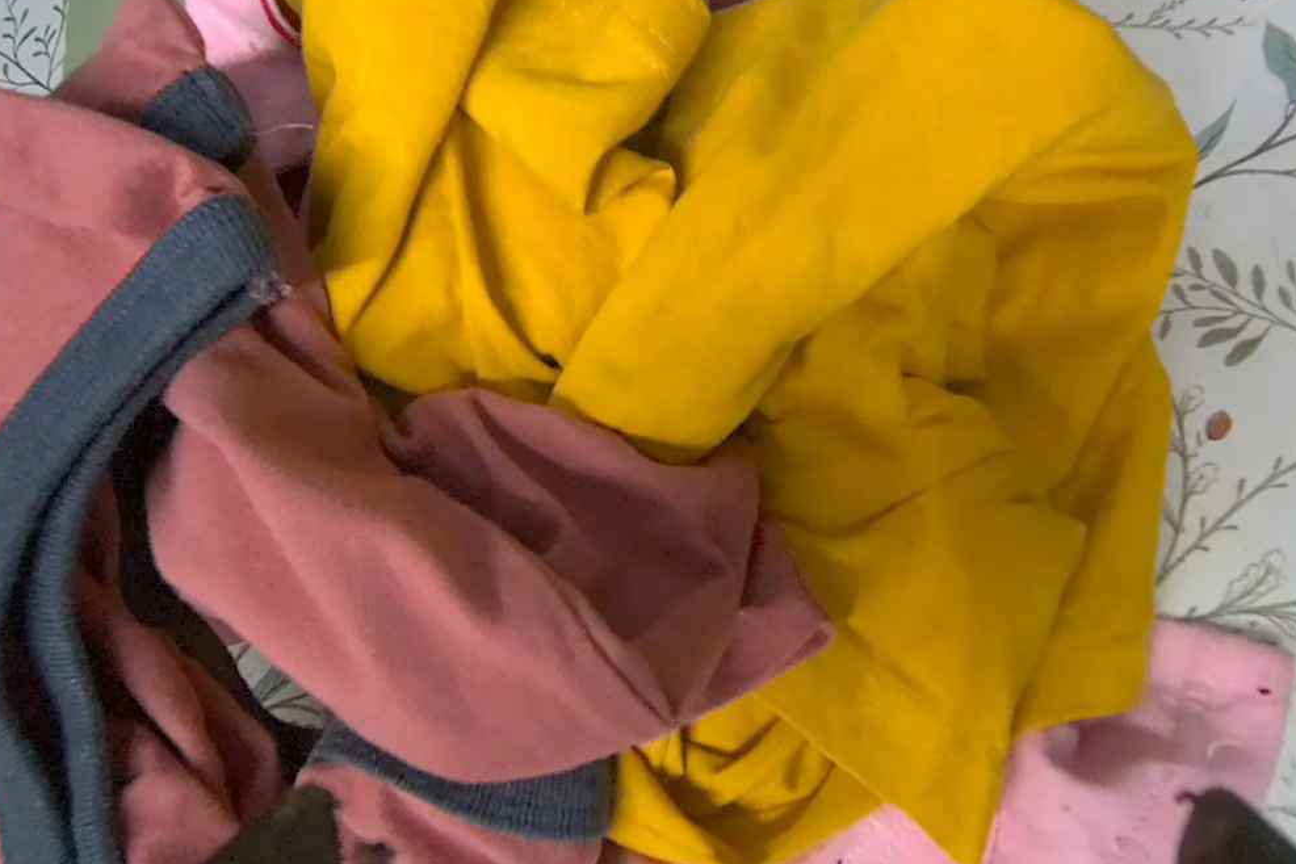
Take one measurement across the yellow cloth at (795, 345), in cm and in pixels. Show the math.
Real size ~ 20.2 cm
Endpoints: (333, 303), (1164, 380)
Apparent size = sqrt((1164 - 333)**2 + (380 - 303)**2) = 835 px
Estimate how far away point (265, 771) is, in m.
0.21
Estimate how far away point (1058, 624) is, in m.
0.20
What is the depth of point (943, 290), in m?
0.21
